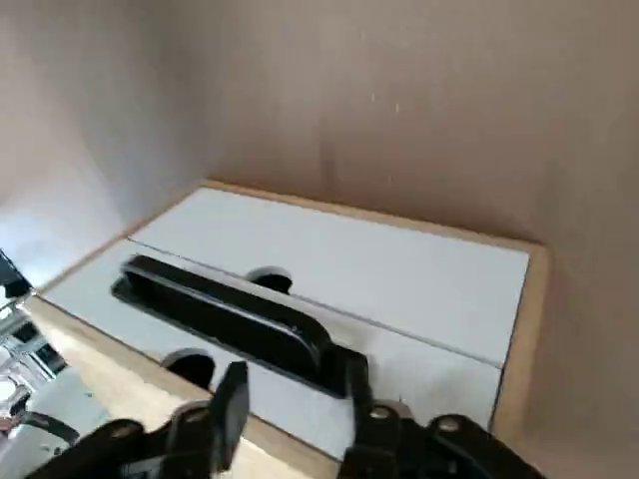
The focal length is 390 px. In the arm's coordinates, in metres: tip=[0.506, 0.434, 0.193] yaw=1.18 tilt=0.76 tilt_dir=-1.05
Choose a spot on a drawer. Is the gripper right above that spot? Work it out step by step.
Drawer: at (444, 291)
Where the gripper would land: (440, 171)
Error right in the picture ~ 0.032 m
Error up in the picture ~ -0.044 m
Picture right, in the arm's axes = (cos(yaw), sin(yaw)) = (cos(1.18), sin(1.18)) = (0.381, 0.925)
Picture up, in the arm's axes = (-sin(yaw), cos(yaw)) = (-0.925, 0.381)
Move = error right * picture right + error up * picture up = 0.032 * (0.381, 0.925) + (-0.044) * (-0.925, 0.381) = (0.053, 0.013) m
New position = tip + move = (0.506, 0.434) + (0.053, 0.013) = (0.559, 0.447) m
Distance to move = sqrt(0.053**2 + 0.013**2) = 0.055 m
Lined up (within 0.02 m)? 0.055 >= 0.02, so no
